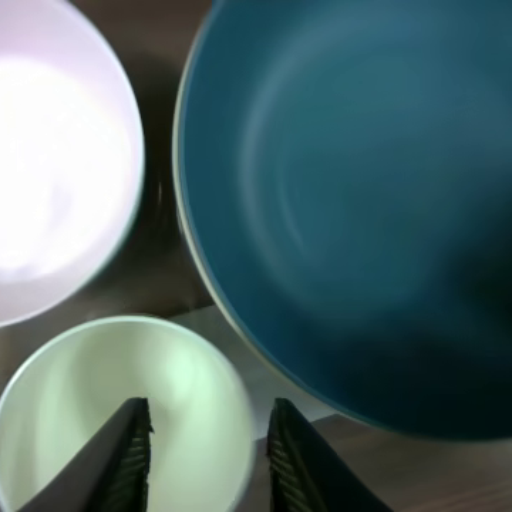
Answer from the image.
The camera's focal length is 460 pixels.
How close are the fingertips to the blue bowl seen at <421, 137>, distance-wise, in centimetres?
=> 17.4cm
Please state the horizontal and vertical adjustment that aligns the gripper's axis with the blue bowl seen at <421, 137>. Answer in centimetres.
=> 9.6cm right, 2.9cm up
